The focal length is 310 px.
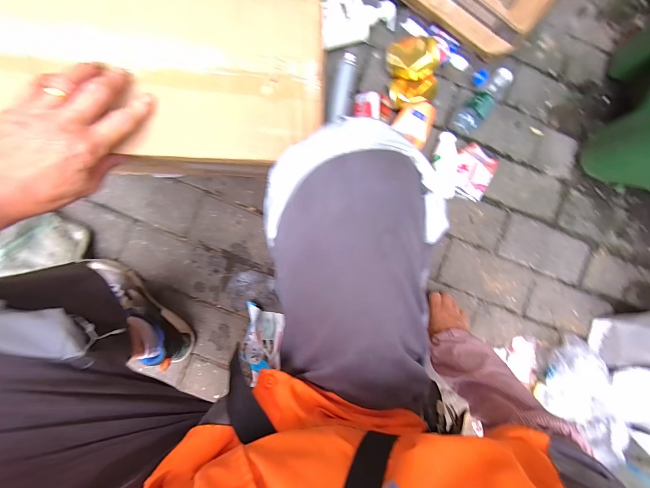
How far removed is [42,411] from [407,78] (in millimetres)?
799

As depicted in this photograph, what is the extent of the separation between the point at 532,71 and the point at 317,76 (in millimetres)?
661

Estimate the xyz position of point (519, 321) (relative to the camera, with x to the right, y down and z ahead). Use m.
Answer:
(0.468, 0.185, 0.748)

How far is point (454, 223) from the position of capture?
2.424 feet

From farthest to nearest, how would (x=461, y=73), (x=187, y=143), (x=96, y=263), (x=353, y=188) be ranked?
(x=461, y=73) > (x=96, y=263) > (x=187, y=143) > (x=353, y=188)

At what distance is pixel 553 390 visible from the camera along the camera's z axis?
74.0cm

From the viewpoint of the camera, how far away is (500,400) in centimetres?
43.2

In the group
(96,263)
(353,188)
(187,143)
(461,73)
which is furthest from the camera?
(461,73)

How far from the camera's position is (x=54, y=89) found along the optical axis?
28.3cm

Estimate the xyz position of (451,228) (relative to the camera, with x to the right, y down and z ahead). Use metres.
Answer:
(0.300, -0.036, 0.737)

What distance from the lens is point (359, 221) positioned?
0.238 m

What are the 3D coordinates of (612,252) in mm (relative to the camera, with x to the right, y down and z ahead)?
(712, 20, 770)

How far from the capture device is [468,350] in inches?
21.92

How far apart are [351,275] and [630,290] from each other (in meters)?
0.894

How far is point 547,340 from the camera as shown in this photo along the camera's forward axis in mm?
770

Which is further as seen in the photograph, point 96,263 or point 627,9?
point 627,9

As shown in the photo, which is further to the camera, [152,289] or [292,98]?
[152,289]

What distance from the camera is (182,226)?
687 millimetres

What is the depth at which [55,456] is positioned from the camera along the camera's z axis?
0.901 feet

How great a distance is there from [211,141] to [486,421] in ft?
1.738

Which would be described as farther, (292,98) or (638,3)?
(638,3)

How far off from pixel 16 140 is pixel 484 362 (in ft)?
2.196
